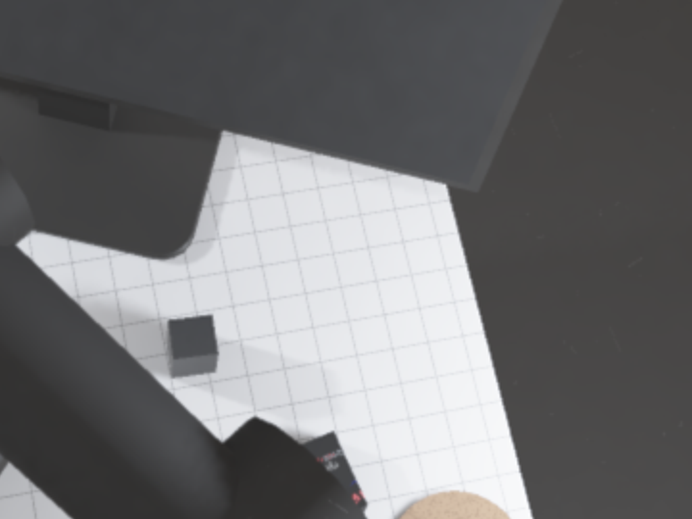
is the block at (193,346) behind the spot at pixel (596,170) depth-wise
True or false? False.
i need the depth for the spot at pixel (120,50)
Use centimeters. 131 cm.
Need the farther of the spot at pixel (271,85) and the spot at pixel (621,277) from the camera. The spot at pixel (621,277).
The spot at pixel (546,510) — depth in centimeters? 221 cm.
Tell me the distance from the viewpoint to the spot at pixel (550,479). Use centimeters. 223 cm.
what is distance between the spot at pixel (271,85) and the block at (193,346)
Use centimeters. 20 cm.
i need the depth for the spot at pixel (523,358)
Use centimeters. 228 cm.
